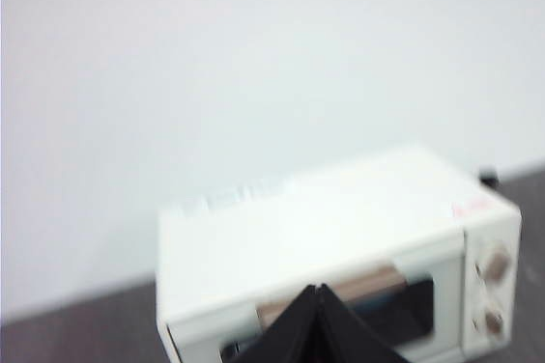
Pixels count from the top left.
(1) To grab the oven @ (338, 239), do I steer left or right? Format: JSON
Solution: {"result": "right"}
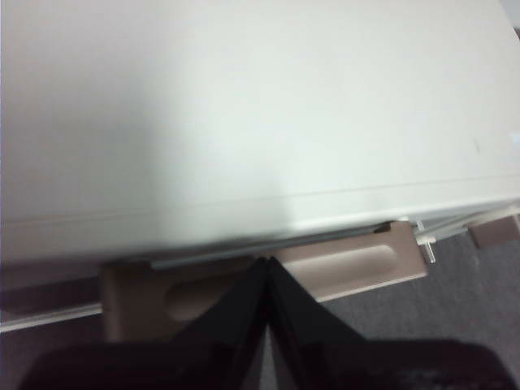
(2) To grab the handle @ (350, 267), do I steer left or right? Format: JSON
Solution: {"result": "right"}
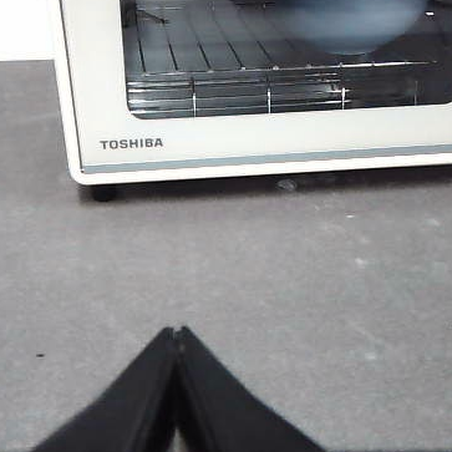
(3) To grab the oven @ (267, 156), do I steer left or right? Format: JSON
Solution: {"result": "right"}
